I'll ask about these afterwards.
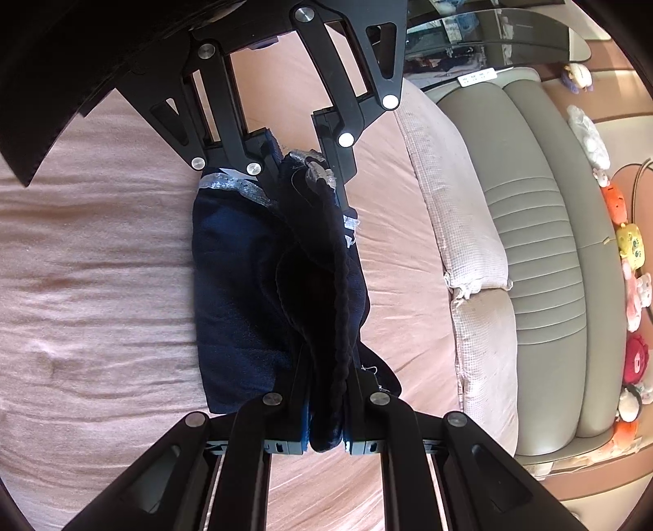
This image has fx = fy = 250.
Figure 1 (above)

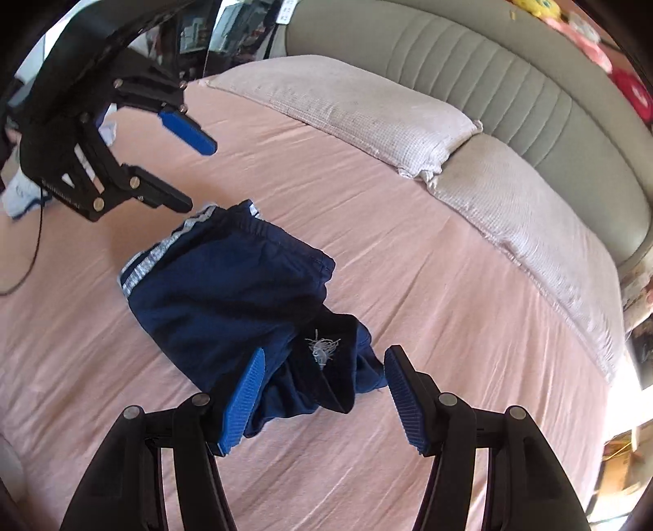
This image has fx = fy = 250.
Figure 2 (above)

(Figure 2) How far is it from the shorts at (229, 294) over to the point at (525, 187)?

23.7 in

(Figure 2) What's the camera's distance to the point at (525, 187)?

15.8 in

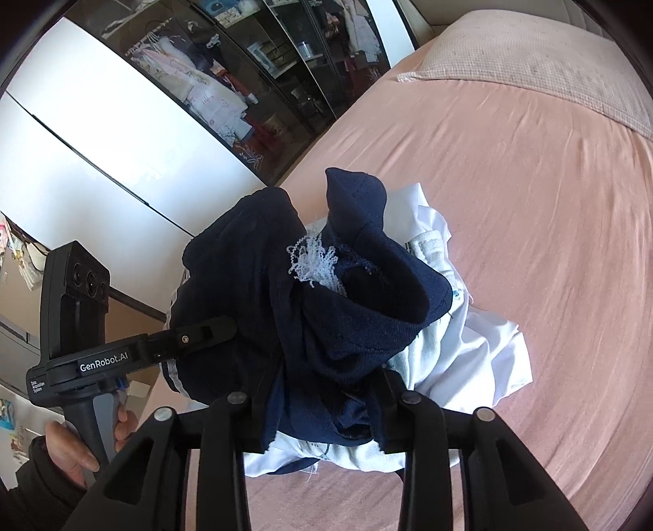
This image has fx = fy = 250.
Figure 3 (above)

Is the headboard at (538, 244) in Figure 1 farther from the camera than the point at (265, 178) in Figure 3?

no

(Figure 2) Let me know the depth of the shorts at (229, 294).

6.9 in

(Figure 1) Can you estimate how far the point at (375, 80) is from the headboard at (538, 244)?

32.7 in

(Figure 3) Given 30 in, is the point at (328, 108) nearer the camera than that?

no

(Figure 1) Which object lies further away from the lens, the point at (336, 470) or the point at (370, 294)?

the point at (370, 294)

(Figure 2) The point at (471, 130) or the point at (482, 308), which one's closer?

the point at (482, 308)

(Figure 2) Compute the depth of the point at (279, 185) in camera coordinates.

12.0 in

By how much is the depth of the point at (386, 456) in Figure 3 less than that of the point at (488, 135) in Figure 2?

16.3 in

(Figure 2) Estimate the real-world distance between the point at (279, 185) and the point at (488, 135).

25.3 in

